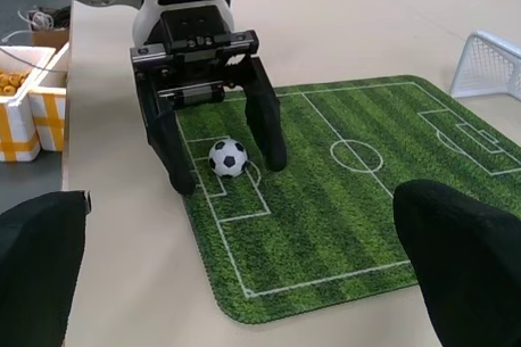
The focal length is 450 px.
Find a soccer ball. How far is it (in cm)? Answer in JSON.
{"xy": [228, 156], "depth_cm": 26.2}
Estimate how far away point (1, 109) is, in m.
1.44
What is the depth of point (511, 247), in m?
0.07
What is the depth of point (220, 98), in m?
0.28
